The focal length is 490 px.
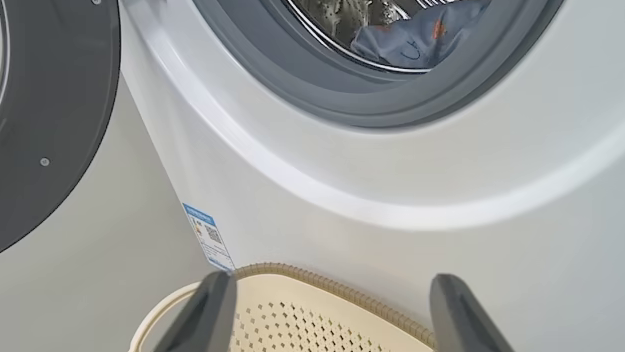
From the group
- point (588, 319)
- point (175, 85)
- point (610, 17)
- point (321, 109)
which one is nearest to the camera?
point (610, 17)

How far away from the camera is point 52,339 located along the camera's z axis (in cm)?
64.4

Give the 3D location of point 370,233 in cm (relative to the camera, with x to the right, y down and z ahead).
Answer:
(4.8, 4.7, 39.3)

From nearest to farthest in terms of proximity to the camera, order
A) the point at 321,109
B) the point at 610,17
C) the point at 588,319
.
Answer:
the point at 610,17
the point at 588,319
the point at 321,109

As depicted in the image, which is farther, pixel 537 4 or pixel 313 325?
pixel 313 325

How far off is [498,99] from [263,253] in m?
0.34

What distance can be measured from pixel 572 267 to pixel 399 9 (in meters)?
0.38

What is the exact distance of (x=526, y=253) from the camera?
29.7 cm

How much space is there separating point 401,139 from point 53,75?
30.0cm

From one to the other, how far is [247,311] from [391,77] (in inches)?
11.42

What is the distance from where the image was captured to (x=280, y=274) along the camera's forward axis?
482 mm

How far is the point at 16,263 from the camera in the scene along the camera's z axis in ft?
2.57

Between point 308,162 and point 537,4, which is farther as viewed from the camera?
point 308,162

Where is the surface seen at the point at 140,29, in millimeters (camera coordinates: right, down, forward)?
(-159, -136, 459)

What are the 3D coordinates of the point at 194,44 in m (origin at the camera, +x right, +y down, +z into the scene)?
(-0.106, -0.119, 0.446)

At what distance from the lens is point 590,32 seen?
0.752 ft

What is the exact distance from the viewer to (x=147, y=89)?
0.51 metres

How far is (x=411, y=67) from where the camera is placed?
435 millimetres

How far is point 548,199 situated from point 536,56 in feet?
0.26

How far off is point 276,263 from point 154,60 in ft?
0.76

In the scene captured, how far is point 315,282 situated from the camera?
460mm

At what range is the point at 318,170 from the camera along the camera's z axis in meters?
0.42
